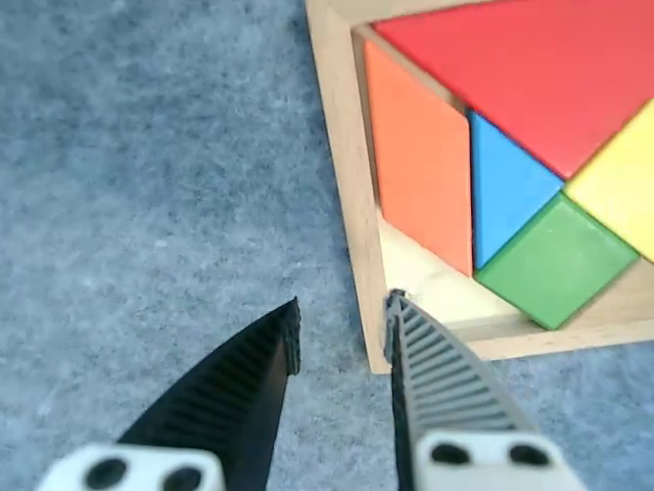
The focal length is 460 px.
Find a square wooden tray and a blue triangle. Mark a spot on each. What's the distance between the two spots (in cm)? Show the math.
Square wooden tray: at (386, 260), depth ≈ 14.8 cm
Blue triangle: at (514, 184), depth ≈ 12.9 cm
Offset across the image ≈ 3.9 cm
Depth offset = 14.8 - 12.9 = 1.9 cm
Distance = √(offset across the image² + depth offset²) = √(3.9² + 1.9²) = 4.3 cm
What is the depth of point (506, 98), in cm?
11.9
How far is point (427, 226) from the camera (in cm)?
13.6
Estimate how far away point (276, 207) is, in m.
0.144
